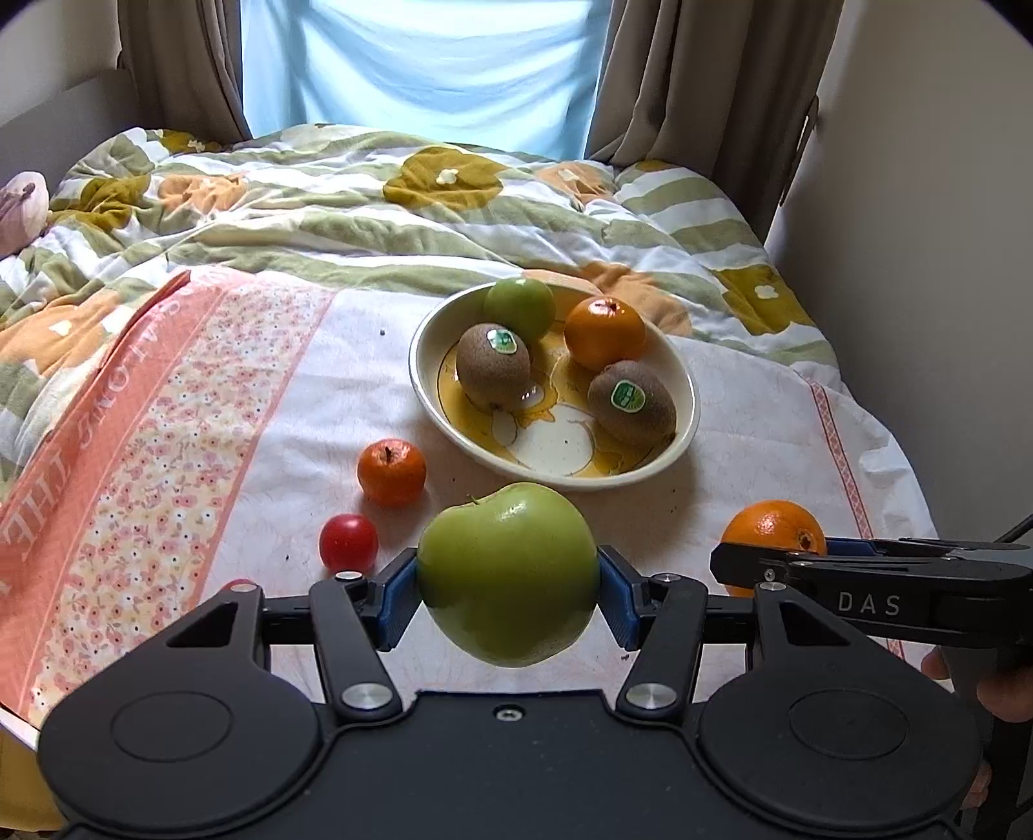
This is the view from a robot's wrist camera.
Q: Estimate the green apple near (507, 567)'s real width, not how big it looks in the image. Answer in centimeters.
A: 4.8cm.
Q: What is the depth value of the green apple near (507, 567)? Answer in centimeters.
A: 11.6cm.
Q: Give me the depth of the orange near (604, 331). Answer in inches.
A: 13.0in.
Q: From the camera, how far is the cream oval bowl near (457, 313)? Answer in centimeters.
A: 35.5cm.
